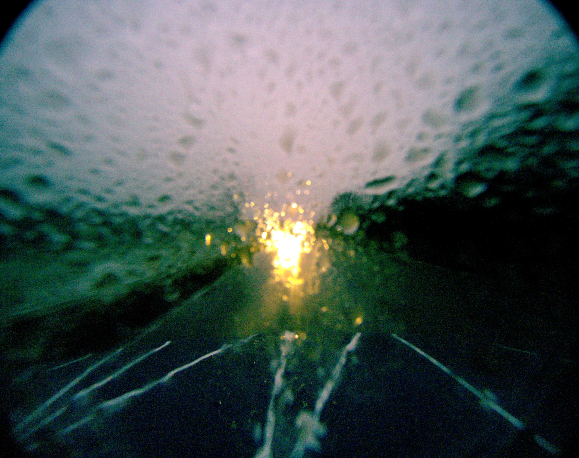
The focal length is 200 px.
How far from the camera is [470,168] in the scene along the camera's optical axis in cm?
1124

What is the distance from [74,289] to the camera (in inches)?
627

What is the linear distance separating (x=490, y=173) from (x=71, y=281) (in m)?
32.5

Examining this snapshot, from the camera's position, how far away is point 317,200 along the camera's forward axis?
263cm

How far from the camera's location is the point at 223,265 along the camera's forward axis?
9561 mm

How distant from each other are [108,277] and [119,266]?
7390 millimetres

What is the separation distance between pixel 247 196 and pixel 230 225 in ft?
12.2

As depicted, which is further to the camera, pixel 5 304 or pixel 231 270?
pixel 5 304

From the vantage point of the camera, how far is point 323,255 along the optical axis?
12816mm

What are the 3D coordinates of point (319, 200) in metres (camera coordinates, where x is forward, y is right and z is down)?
(3.08, 0.43, -0.46)

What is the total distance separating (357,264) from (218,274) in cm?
595

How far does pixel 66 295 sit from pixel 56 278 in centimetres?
963

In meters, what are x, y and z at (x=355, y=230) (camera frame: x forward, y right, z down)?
(32.35, 10.40, -0.19)

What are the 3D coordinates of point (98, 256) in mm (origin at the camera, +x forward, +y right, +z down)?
(37597, -35461, 4585)

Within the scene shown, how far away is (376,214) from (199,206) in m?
19.0

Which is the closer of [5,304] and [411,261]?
[411,261]

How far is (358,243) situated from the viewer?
22.2 metres

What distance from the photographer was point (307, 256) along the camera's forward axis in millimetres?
12286

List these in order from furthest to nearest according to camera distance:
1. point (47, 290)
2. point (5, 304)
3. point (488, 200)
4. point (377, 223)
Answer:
point (377, 223) > point (47, 290) > point (5, 304) > point (488, 200)

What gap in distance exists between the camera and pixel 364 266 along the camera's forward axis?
8883 millimetres

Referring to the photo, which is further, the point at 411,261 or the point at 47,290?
the point at 47,290

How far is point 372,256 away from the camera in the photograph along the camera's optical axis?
11.7m

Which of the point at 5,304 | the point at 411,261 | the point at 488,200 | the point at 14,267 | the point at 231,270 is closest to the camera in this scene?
the point at 231,270
